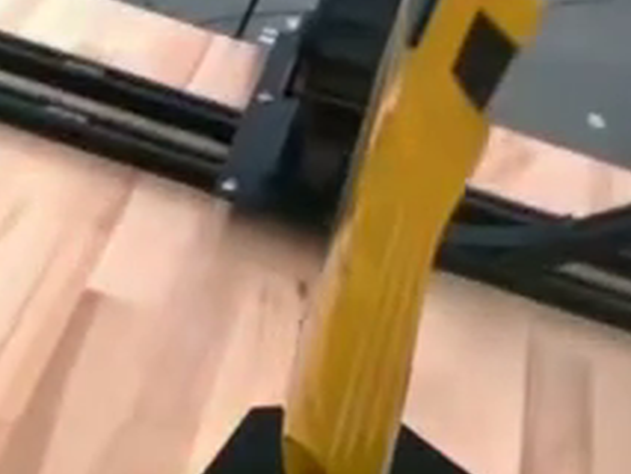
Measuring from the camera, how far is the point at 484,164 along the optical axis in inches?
29.99

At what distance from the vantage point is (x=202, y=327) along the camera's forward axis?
1.891 ft

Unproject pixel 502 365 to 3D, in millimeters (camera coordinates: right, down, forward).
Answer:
(118, 83, 622)

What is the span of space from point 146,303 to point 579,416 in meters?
0.28

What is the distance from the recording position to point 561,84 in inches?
102.15

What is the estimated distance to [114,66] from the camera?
70.1 cm

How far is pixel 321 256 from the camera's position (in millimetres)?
647

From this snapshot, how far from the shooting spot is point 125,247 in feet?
1.98

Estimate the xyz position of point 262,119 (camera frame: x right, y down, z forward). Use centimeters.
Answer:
(-3.9, -8.1, 67.5)

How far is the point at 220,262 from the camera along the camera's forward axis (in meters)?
0.62

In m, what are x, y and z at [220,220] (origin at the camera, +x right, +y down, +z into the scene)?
(-0.065, -0.010, 0.646)

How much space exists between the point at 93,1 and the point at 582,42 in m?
2.25

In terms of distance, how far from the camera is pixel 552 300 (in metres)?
0.68

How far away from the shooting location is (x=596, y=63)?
8.925 feet

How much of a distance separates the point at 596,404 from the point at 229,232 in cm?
26.1
